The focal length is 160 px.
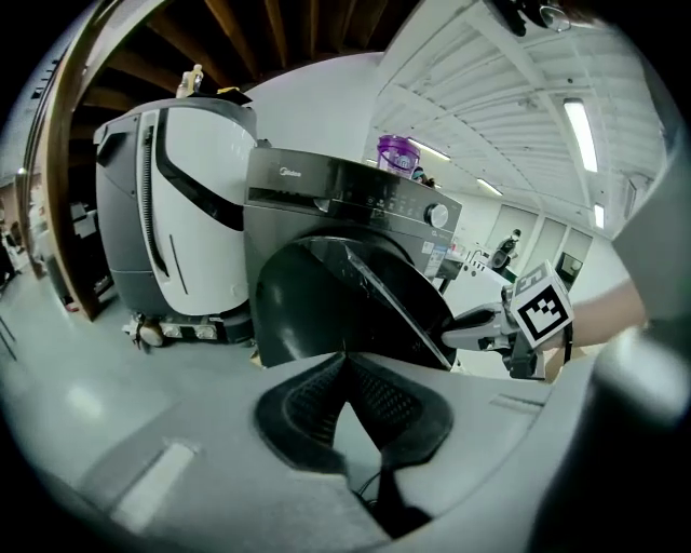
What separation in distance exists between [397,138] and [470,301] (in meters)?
2.859

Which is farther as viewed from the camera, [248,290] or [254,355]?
[254,355]

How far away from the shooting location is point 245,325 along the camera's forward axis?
27.05 inches

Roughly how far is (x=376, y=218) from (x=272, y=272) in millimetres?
281

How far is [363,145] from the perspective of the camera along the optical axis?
171.1 centimetres

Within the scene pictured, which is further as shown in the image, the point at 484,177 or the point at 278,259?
the point at 484,177

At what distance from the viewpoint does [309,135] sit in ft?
4.342

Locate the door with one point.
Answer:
(347,291)

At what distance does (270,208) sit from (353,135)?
6.404ft

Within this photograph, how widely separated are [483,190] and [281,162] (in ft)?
20.902

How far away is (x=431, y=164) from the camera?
12.801 feet

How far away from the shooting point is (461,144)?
2441 mm

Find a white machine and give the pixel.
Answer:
(162, 217)

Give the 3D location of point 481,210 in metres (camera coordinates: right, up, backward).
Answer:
(4.603, 2.234, -4.402)

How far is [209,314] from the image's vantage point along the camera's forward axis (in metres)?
0.605

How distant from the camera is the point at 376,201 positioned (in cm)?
36.0

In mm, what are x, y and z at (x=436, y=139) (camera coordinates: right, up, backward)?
(2004, 3001, -2701)

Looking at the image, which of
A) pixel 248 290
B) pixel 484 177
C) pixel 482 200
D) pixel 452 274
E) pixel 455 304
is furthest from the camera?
pixel 482 200

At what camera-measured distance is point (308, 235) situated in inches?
14.89
